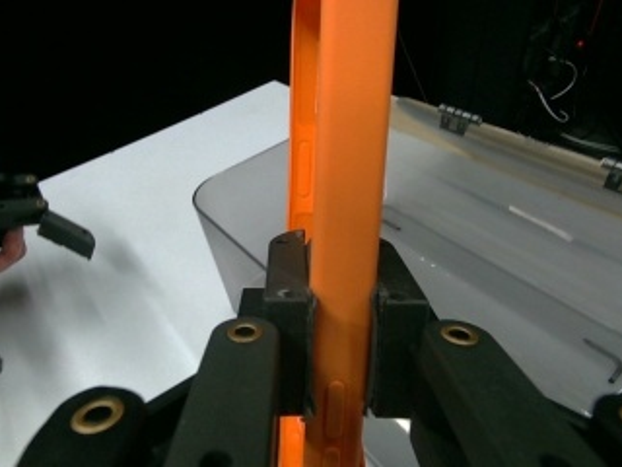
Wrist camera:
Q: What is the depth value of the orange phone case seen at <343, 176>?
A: Approximately 7.3 cm.
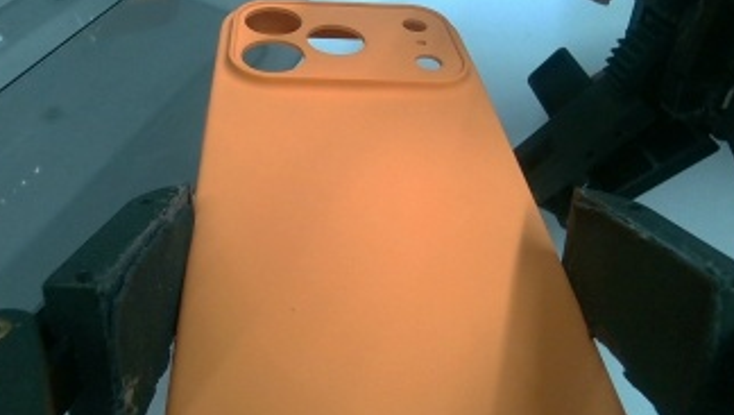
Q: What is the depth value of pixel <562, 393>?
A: Approximately 8.1 cm.
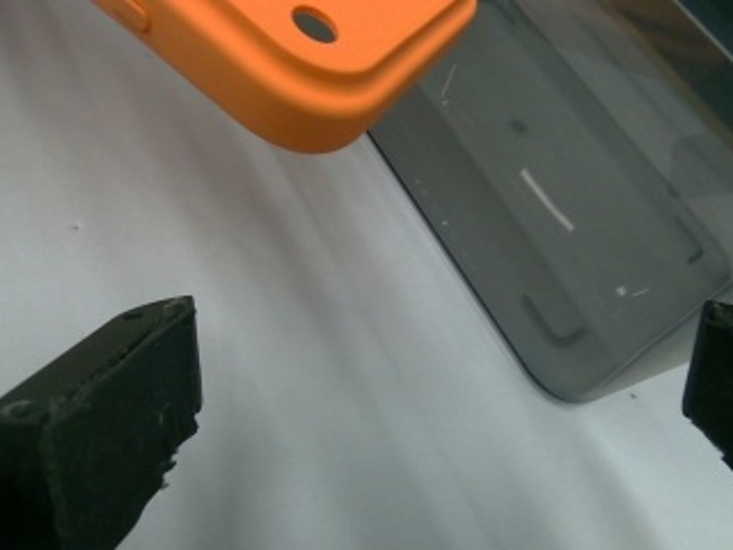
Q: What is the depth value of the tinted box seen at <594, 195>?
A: Approximately 22.5 cm.
